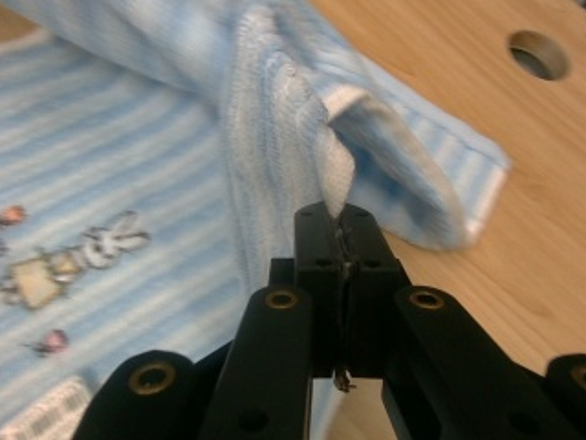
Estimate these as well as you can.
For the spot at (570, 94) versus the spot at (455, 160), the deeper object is the spot at (570, 94).
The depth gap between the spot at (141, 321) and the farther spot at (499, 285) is 0.040 m.
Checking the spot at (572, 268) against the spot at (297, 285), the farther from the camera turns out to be the spot at (572, 268).
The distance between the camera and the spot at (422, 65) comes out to 0.267 m.
